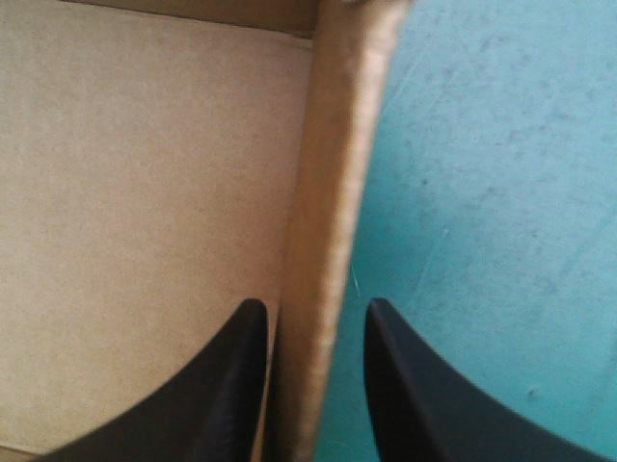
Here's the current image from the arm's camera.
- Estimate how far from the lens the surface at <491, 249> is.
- 0.166 m
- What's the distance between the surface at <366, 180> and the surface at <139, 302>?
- 0.096 m
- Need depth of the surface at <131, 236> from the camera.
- 0.176 m
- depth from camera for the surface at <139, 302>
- 0.180 m
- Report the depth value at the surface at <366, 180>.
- 0.166 m
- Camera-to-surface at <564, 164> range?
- 0.158 m
